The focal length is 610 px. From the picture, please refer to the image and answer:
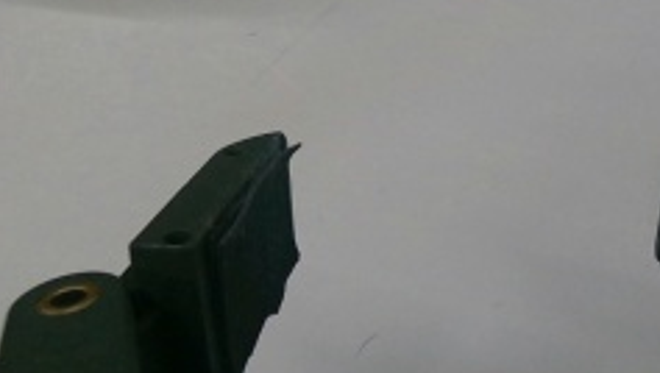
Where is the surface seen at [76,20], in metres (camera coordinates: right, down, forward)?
(-0.142, -0.095, 0.366)

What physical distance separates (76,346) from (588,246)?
0.451ft

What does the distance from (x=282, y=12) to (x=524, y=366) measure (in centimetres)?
22.9

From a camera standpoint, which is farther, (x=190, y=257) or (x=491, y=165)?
(x=491, y=165)

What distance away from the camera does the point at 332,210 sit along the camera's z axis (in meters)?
0.199

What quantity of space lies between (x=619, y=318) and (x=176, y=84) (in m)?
0.213

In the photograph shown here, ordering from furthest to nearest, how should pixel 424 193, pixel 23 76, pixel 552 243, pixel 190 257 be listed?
pixel 23 76 → pixel 424 193 → pixel 552 243 → pixel 190 257

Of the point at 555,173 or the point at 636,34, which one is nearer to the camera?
the point at 555,173

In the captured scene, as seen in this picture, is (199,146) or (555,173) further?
(199,146)

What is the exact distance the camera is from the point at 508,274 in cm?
16.3

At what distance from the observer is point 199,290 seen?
0.075 metres

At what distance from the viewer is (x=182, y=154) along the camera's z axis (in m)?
0.242

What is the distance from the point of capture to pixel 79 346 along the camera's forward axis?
6.6cm

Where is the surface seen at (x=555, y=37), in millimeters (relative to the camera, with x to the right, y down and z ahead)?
(95, -63, 242)

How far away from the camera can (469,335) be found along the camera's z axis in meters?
0.153

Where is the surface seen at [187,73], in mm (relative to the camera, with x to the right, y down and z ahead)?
(-64, -52, 290)

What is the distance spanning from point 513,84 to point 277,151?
15.2 centimetres

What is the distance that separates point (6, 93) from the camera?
31.5 cm

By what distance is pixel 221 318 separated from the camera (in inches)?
3.11

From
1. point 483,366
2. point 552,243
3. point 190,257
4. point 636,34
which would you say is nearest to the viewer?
point 190,257

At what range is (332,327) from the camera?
0.166m

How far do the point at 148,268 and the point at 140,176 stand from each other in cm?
17.0

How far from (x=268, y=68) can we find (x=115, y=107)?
6.9 centimetres
